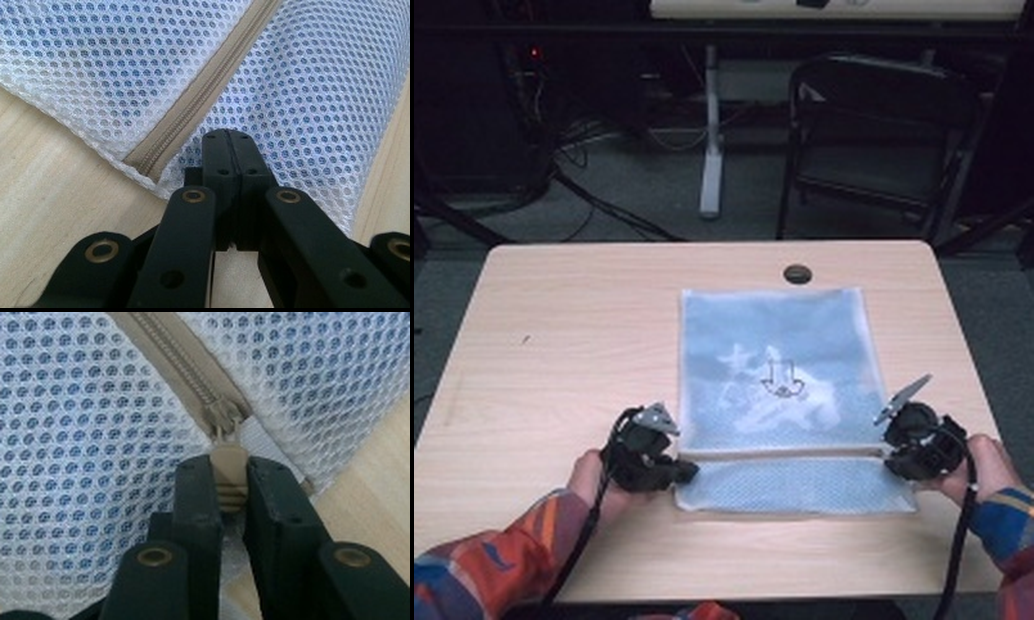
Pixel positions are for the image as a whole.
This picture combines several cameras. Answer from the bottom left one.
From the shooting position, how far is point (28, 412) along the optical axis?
97mm

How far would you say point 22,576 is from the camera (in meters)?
0.098

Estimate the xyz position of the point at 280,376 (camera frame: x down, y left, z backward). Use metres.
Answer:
(-0.027, -0.022, -0.126)

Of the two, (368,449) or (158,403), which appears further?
(368,449)

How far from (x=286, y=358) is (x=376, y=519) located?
0.192 feet

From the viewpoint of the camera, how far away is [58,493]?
0.351ft

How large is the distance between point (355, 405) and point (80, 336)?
8.5 cm

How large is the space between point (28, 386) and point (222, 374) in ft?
0.167

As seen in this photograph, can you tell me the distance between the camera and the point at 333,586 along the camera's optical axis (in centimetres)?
6.5

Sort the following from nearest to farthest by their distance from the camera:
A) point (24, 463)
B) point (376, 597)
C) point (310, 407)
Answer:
1. point (376, 597)
2. point (24, 463)
3. point (310, 407)

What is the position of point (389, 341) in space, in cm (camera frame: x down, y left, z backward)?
(-3.8, -5.6, -12.8)

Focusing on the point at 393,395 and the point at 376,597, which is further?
the point at 393,395

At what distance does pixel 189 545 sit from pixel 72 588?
0.041 metres

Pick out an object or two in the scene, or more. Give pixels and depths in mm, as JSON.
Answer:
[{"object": "zipper", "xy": [153, 322], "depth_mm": 122}]

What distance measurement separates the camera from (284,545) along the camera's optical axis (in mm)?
76

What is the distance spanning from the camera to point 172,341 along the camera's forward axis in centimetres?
12.3

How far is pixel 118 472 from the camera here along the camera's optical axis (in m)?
0.101

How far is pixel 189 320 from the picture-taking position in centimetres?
12.1
